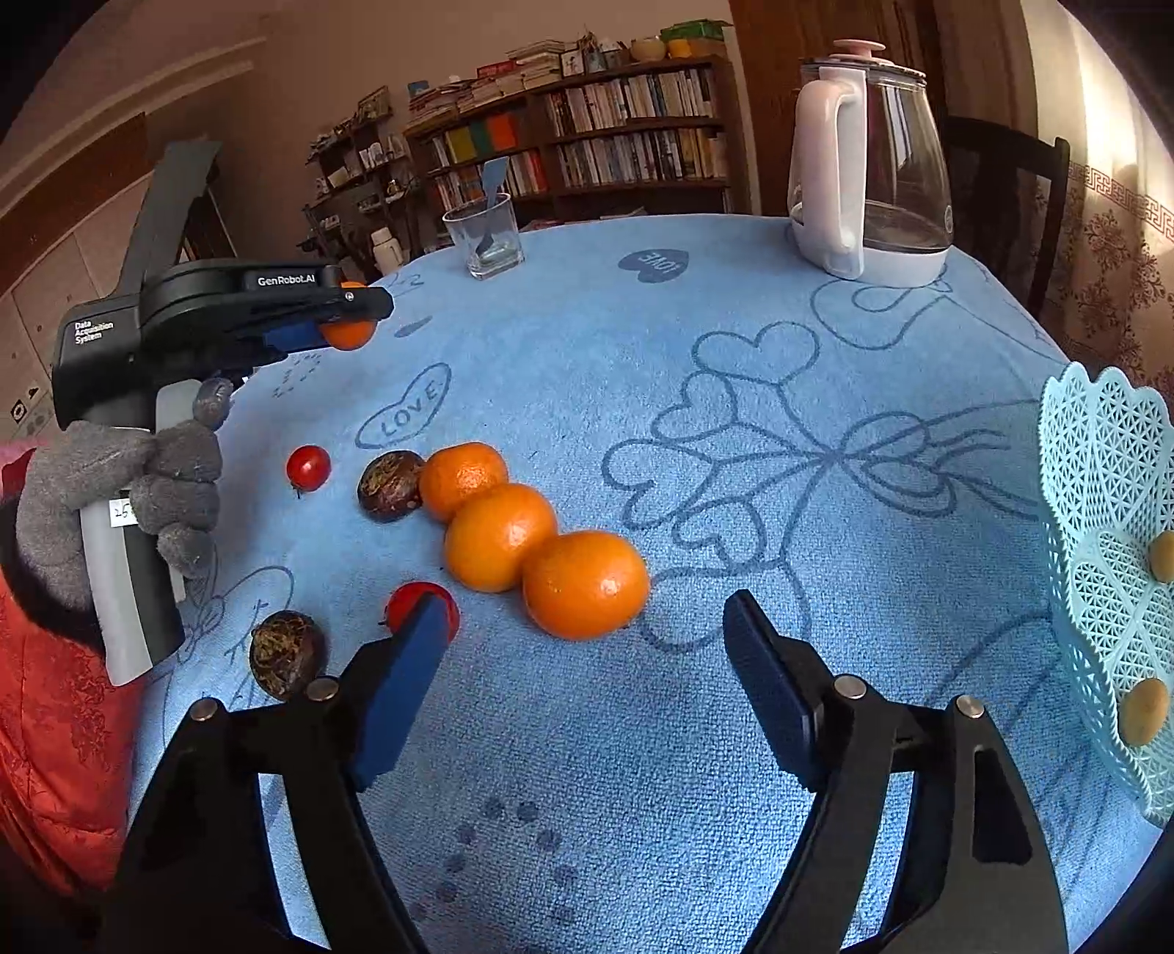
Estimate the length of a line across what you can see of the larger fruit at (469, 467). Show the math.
Real size ≈ 3.8 cm
Edge pixels: (422, 500), (495, 450)
Size in pixels = √((495 - 422)² + (500 - 450)²) = 88 px
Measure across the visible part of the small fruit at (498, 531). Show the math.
Real size ≈ 4.4 cm
Edge pixels: (460, 582), (532, 489)
Size in pixels = √((532 - 460)² + (582 - 489)²) = 118 px
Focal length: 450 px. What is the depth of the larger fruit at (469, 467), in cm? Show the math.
Distance from the camera = focal length · real size / size in pixels = 450 · 3.8 / 88 = 19.4 cm
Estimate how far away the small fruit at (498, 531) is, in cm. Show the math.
Distance from the camera = focal length · real size / size in pixels = 450 · 4.4 / 118 = 16.8 cm
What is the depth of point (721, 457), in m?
0.191
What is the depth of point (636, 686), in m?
0.134
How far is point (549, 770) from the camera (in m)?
0.120
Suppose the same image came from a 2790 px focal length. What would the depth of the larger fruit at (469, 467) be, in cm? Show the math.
Distance from the camera = focal length · real size / size in pixels = 2790 · 3.8 / 88 = 120.5 cm
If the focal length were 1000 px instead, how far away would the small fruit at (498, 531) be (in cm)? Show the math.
Distance from the camera = focal length · real size / size in pixels = 1000 · 4.4 / 118 = 37.3 cm
